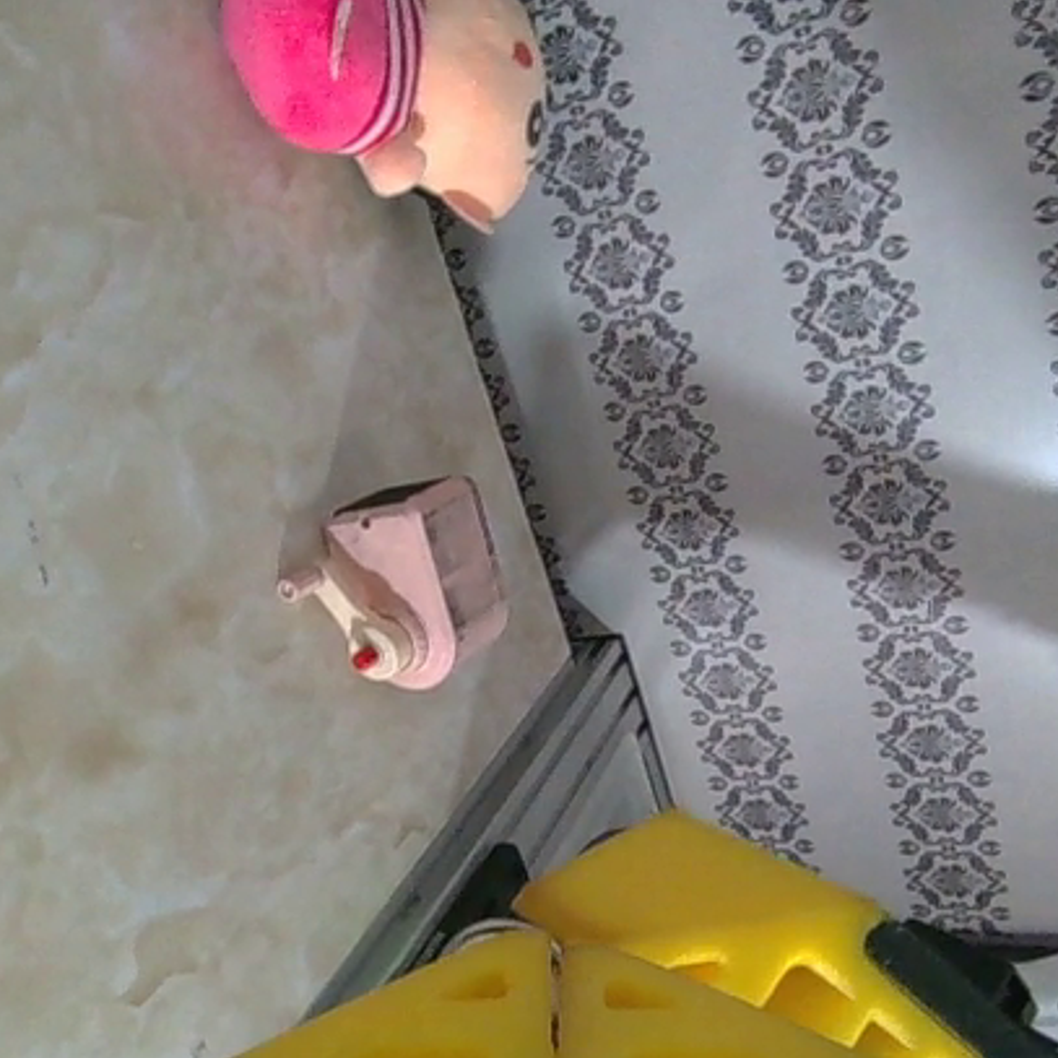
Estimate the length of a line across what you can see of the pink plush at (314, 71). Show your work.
Actual size: about 7.8 cm
Edge pixels: (240, 71), (419, 71)
Size in pixels = 419 - 240 = 179 px
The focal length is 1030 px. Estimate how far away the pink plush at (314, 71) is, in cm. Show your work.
Distance = focal length * actual size / size in pixels = 1030 * 7.8 / 179 = 44.9 cm
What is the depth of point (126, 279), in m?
0.386
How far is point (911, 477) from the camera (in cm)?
61.6
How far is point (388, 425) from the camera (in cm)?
52.5
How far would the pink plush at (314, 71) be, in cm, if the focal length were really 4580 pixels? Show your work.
Distance = focal length * actual size / size in pixels = 4580 * 7.8 / 179 = 199.6 cm
